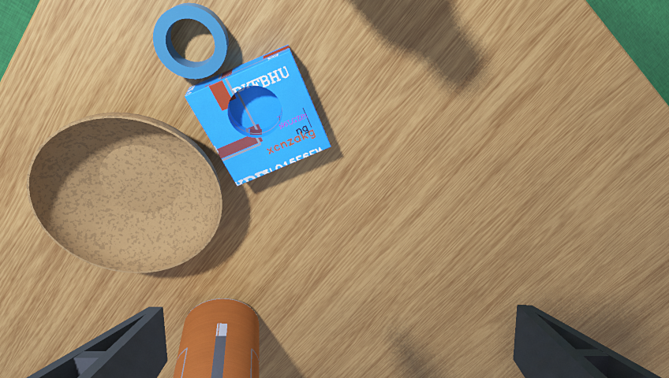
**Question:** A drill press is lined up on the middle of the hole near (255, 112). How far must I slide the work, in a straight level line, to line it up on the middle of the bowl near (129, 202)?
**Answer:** 11.4 cm.

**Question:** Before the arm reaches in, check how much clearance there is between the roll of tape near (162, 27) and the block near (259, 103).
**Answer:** 0.5 cm.

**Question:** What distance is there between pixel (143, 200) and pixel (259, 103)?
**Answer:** 13.0 cm.

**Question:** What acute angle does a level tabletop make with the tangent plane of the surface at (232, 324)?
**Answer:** 90°.

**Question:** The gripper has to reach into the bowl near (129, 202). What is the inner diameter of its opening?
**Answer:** 13.1 cm.

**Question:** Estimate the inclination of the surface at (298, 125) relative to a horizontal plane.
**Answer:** 0°.

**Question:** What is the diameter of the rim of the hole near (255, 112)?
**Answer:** 4.0 cm.

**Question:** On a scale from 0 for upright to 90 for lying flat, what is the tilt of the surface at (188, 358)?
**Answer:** 0°.

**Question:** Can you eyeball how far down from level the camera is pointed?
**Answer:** 60°.

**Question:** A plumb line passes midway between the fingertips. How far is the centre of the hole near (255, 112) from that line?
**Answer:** 2.7 cm.

